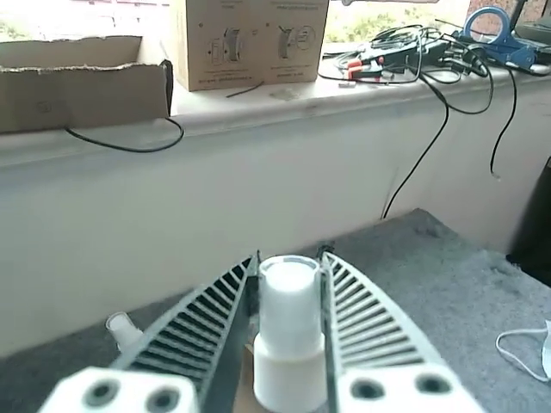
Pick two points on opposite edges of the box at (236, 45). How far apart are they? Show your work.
True span ≈ 19.6 cm
Endpoints: (172, 45), (321, 45)
Span in pixels = 321 − 172 = 149 px
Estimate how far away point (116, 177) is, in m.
0.421
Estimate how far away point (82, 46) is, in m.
0.408
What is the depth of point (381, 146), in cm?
64.8
